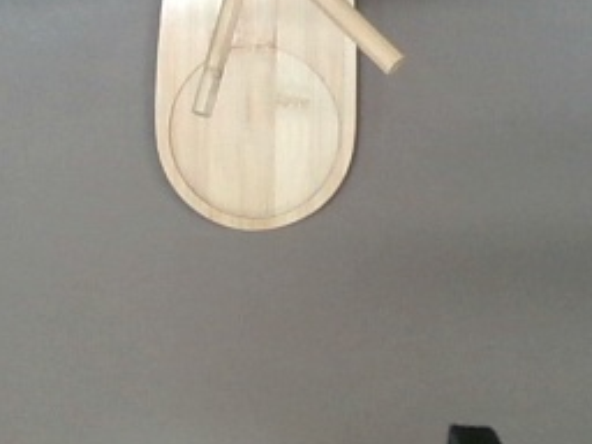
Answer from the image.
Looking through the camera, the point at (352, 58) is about 0.599 m away.
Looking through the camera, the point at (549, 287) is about 0.647 m away.
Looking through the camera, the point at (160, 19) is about 0.592 m away.
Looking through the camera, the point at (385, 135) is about 0.621 m away.
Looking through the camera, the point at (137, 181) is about 0.624 m away.
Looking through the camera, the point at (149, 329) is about 0.648 m away.
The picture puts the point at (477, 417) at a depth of 0.668 m.
